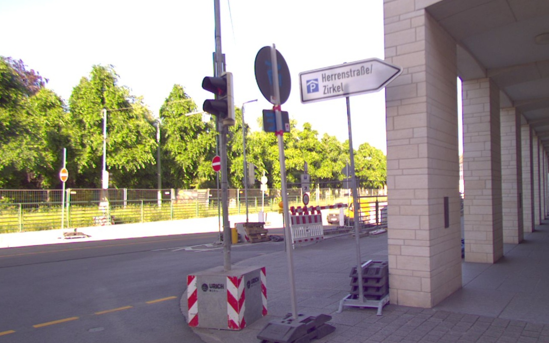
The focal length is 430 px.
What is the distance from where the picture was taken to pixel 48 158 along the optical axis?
3537 centimetres

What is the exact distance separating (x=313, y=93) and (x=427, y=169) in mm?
1693

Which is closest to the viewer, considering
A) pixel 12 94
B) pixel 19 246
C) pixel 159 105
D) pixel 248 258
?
pixel 248 258

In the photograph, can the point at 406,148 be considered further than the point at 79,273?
No

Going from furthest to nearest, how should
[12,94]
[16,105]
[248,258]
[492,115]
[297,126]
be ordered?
[16,105]
[12,94]
[248,258]
[492,115]
[297,126]

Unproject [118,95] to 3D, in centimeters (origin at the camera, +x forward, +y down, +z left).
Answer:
(3087, -508, 1063)

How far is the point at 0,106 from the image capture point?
87.7ft

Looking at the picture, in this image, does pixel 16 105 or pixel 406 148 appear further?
pixel 16 105

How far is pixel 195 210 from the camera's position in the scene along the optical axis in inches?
1094

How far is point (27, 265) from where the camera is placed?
41.3ft

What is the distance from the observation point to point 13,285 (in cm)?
885

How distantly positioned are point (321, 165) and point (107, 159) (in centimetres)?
3025

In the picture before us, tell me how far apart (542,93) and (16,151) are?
81.6 feet

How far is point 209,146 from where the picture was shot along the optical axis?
1410 inches

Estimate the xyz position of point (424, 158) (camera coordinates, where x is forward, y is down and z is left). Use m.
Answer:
(5.08, -0.15, -1.84)

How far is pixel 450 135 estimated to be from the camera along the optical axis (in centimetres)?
570

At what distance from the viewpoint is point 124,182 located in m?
40.0

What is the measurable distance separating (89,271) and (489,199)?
9060 mm

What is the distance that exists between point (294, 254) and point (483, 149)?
19.7 ft

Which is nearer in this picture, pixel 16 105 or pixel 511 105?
pixel 511 105

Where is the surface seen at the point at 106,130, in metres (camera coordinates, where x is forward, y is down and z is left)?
(31.47, -2.79, 11.67)

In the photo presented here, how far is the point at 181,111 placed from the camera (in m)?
35.7

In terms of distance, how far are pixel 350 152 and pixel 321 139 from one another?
7151 millimetres
